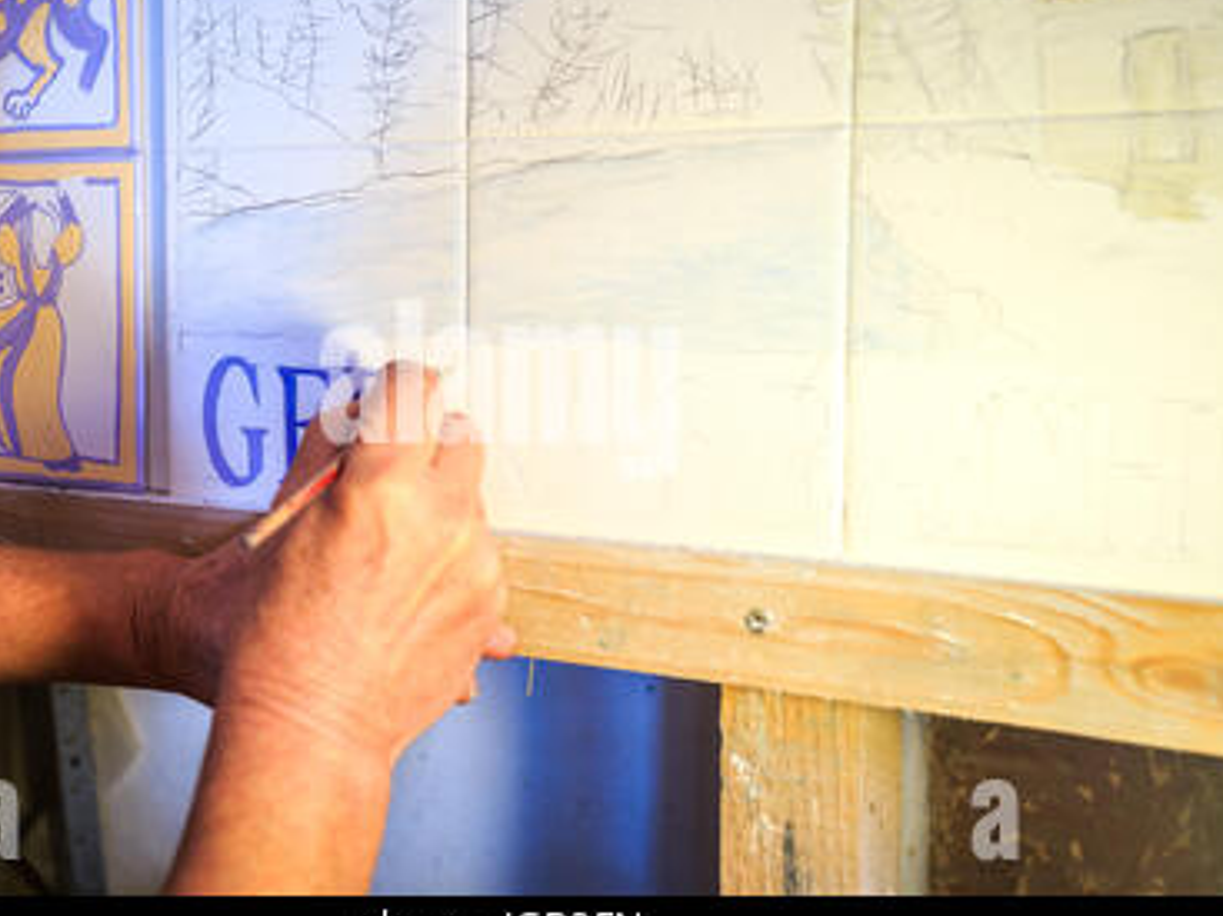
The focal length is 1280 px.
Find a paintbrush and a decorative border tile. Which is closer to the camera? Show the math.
Paintbrush: pixel (291, 504), depth ~ 46.0 cm
Decorative border tile: pixel (28, 324), depth ~ 61.0 cm
Comparison: 46.0 < 61.0
Answer: paintbrush
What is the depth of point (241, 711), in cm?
41.4
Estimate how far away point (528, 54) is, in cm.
52.3
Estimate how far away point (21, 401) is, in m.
0.614
